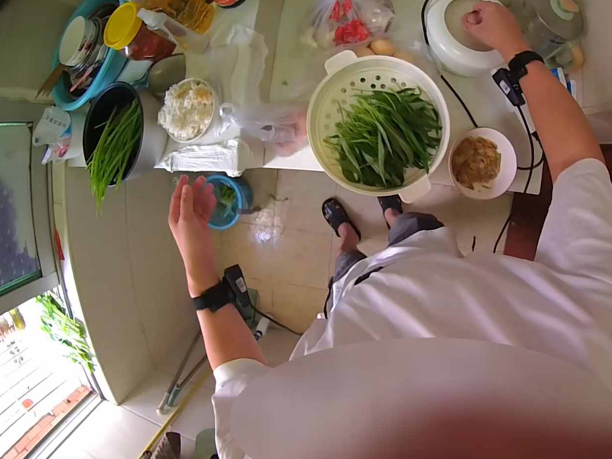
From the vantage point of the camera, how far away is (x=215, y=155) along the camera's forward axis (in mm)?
546

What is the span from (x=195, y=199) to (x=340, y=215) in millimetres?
850

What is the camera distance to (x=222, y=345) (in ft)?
1.422

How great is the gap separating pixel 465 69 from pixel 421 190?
27.0 cm

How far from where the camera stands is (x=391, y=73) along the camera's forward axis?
1.843 feet

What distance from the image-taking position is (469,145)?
536 mm

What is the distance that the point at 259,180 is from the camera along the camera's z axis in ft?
4.476

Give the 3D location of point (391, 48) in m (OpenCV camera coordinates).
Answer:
(0.168, -0.377, 0.528)

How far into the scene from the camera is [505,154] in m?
0.506

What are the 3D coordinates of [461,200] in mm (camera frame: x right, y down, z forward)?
(690, -126, 1212)

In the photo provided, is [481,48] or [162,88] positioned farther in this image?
[162,88]

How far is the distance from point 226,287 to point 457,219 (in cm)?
111.5

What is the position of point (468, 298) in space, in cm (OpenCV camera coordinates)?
(16.4, 7.4, 27.3)

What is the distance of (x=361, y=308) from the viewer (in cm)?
39.1

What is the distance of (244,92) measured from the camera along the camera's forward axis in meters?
0.509

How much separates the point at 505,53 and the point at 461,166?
26.6 centimetres

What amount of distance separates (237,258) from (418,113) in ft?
3.704

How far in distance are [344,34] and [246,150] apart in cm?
30.4

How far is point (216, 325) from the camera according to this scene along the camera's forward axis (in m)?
0.441
